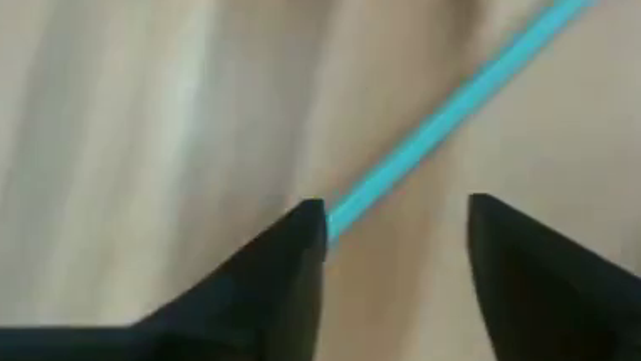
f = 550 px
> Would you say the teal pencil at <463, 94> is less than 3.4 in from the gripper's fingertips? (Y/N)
Y
